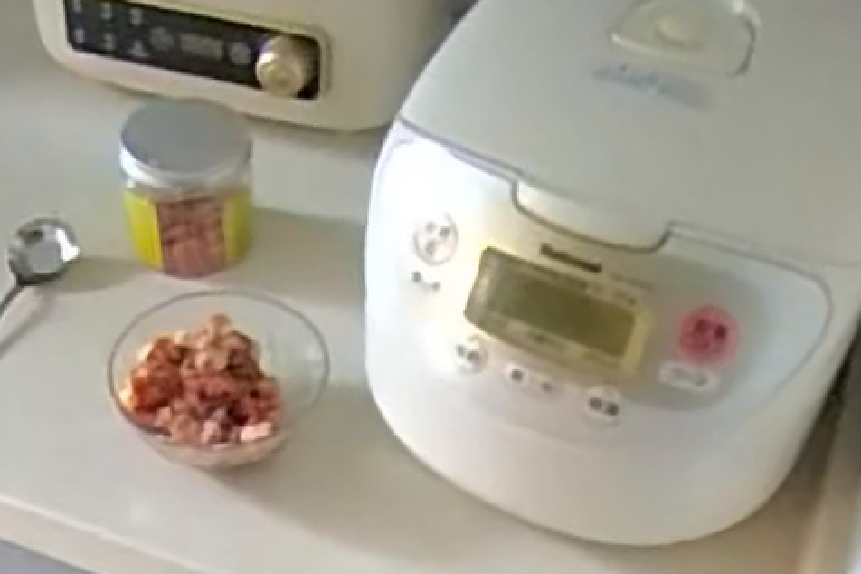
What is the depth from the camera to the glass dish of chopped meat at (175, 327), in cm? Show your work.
Opposite edges: (107, 380), (328, 380)
True span parallel to the image plane: about 12.8 cm
Apparent span = 328 - 107 = 221 px
Focal length: about 1300 px
Depth = focal length * true span / apparent span = 1300 * 12.8 / 221 = 75.3 cm
